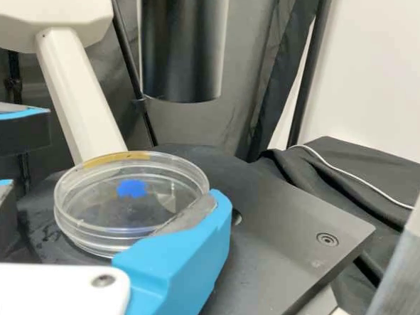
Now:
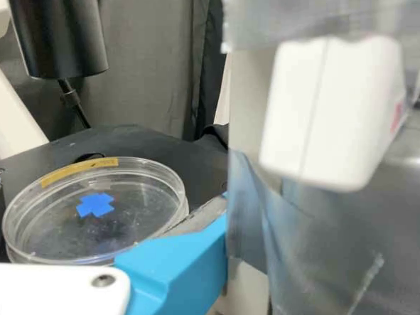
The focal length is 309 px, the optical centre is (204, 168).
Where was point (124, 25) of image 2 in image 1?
hidden
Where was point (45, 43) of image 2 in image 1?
[167, 65]
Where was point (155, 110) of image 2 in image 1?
[213, 125]
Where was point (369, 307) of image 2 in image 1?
out of view
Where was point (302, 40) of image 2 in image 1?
out of view
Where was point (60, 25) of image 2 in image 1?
[187, 48]
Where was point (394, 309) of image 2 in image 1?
out of view
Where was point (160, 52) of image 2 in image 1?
[228, 69]
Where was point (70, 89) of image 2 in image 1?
[142, 97]
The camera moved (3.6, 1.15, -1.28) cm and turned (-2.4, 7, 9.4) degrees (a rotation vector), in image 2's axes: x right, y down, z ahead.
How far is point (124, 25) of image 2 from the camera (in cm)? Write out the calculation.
Same point in image 1: hidden, so can't triangulate
Depth ≈ 79.8 cm
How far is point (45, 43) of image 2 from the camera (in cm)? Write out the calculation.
Same point in image 1: (167, 65)
Lens distortion: small
Without the rotation = (167, 65) rotated by (2.4, -7, -9.4) degrees = (109, 58)
Shift in x = 109 - 45 = 64 px
Pixels from centre = 109 - 204 = -95 px
Depth = (focal length · move right - pixels from centre · move ahead) / shift = (309 · 3.6 - (-95) · (-1.28)) / 64 = (1112.4 - 121.6) / 64 = 990.8 / 64 = 15.5 cm
